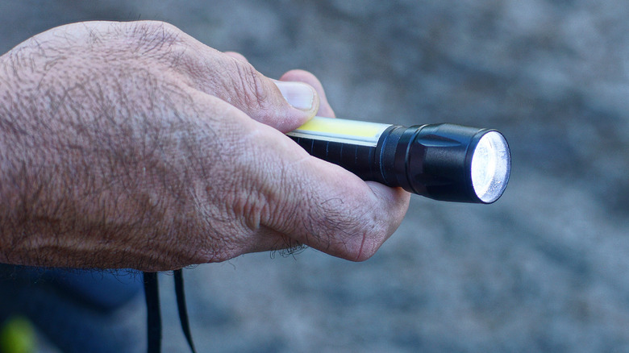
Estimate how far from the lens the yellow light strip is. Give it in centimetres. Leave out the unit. 30.2
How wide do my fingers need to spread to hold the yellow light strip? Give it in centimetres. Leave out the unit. 0.8
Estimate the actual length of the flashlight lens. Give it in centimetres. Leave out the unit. 2.3
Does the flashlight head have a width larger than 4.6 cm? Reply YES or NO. NO
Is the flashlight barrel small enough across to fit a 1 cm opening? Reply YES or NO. NO
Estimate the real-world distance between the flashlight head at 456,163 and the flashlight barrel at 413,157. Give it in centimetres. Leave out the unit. 1.6
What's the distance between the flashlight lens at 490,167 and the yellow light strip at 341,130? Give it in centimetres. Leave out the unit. 5.4
